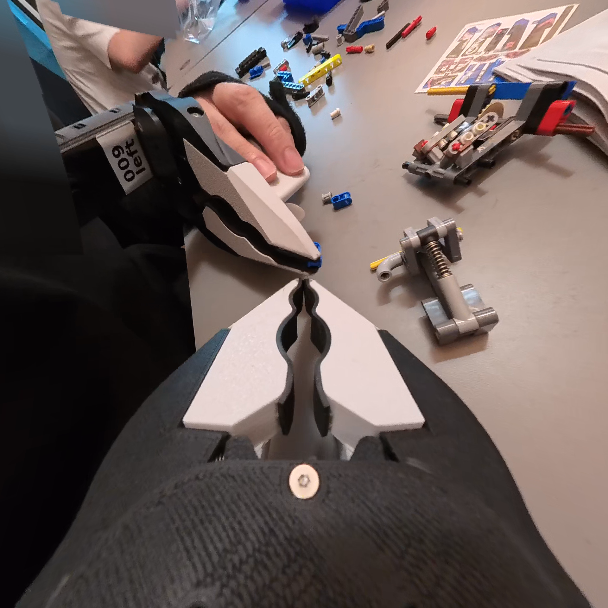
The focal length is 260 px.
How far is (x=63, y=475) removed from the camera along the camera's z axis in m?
0.16

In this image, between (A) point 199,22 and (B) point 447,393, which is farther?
(A) point 199,22

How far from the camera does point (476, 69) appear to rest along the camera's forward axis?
20.4cm

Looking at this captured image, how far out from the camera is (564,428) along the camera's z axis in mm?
103

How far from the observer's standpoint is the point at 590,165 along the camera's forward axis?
139 millimetres

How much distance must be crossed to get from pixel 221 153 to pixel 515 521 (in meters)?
0.17

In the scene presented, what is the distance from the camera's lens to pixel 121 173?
7.08 inches

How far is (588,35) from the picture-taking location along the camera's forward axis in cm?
16.1

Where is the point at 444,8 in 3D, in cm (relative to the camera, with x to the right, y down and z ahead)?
(14.1, -29.9, 25.7)

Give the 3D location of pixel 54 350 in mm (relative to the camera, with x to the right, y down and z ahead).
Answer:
(-172, 32, 176)

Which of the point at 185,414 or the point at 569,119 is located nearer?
the point at 185,414

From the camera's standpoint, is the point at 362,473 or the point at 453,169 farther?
the point at 453,169

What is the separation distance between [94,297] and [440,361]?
265mm

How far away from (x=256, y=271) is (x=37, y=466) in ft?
0.60

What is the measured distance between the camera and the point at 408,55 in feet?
0.82

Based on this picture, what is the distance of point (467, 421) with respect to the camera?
0.07 meters

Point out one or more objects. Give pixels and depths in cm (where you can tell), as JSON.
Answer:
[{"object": "sticker sheet", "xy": [493, 42], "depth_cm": 20.8}, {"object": "grey table", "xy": [378, 305], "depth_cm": 15.9}, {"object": "open booklet", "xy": [566, 75]}, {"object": "grey spring assembly", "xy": [440, 279], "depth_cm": 11.8}]

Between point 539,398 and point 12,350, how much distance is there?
0.938 feet
